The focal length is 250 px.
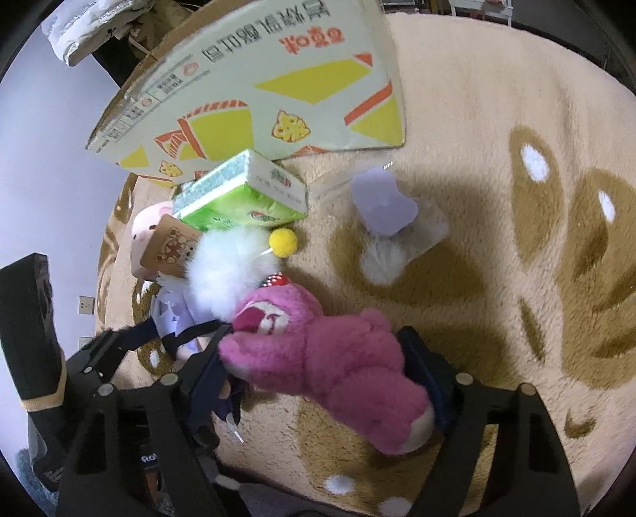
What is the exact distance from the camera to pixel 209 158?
16.4 cm

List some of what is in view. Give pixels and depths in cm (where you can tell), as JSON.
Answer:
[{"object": "white fluffy toy", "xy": [230, 266], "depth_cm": 12.5}, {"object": "magenta plush bear", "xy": [329, 358], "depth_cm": 8.4}, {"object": "box", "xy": [258, 95], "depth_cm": 10.0}, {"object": "tan patterned rug", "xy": [516, 119]}]

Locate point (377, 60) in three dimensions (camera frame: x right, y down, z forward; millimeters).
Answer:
(25, -84, 73)

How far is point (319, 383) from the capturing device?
8.1 centimetres

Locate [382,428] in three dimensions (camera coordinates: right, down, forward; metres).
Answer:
(0.021, 0.052, 0.064)

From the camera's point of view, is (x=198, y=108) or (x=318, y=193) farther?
(x=318, y=193)

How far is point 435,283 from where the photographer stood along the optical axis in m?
0.119

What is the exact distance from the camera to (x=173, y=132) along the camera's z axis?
127 millimetres

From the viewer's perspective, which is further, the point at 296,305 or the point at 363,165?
the point at 363,165

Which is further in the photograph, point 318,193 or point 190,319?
point 318,193

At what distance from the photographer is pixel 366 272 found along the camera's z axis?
0.441ft

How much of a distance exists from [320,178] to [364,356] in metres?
0.114

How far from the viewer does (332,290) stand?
5.53 inches

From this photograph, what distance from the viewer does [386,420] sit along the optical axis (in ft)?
0.209

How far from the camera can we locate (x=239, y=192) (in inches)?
4.32

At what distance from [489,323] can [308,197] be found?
131 mm

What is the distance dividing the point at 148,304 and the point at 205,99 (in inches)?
8.13

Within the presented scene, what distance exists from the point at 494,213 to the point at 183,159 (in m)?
0.222
